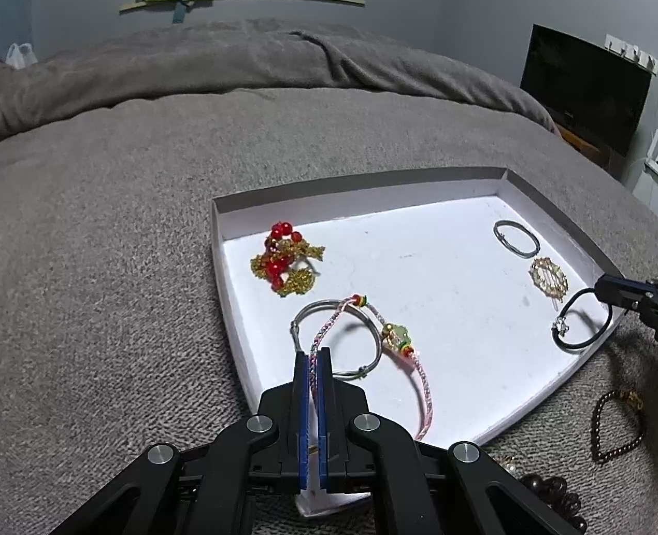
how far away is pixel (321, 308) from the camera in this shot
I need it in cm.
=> Approximately 18.4 cm
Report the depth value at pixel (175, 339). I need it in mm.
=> Approximately 156 mm
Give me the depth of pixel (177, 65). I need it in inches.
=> Approximately 19.8 in
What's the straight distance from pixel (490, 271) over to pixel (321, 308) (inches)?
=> Approximately 5.3 in
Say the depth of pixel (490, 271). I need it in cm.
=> Approximately 22.2 cm
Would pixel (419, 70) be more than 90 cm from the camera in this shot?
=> No
